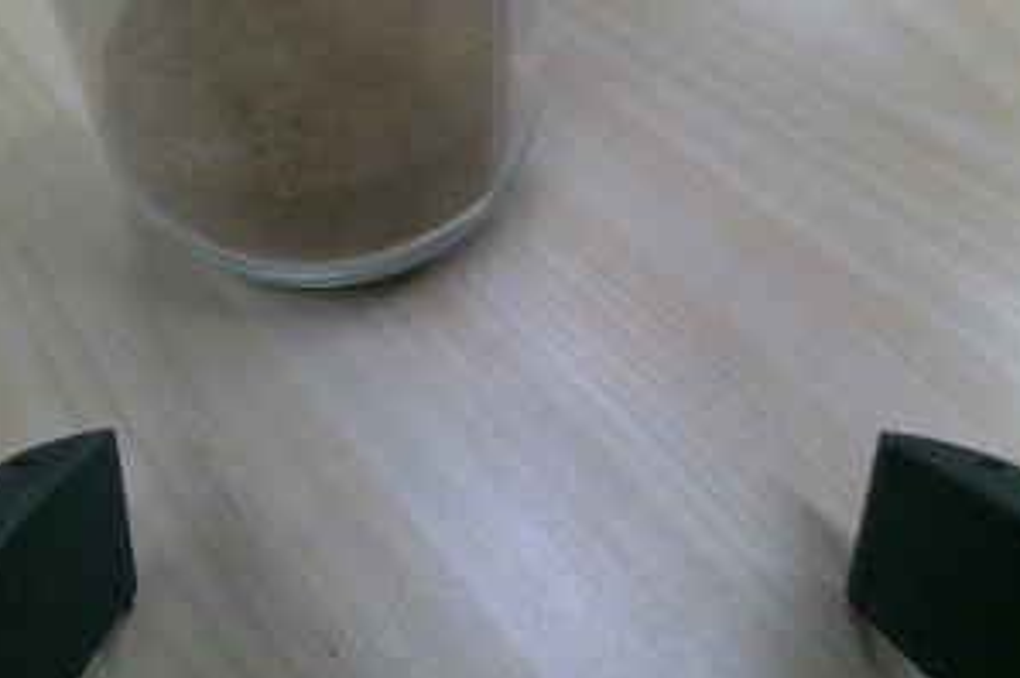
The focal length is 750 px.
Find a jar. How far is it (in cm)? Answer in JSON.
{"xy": [316, 124], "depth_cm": 10.3}
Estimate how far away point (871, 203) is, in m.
0.140
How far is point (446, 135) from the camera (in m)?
0.112
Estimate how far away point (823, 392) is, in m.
0.121
